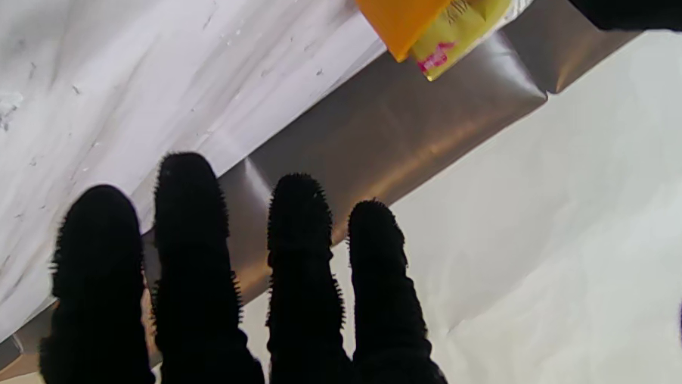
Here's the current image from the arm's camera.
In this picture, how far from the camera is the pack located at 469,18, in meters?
0.290 m
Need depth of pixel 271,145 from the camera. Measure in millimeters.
596 mm
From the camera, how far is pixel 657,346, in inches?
23.4 in
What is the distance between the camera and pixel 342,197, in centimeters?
59.3 cm
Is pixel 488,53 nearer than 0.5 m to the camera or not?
nope
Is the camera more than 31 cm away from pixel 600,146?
yep
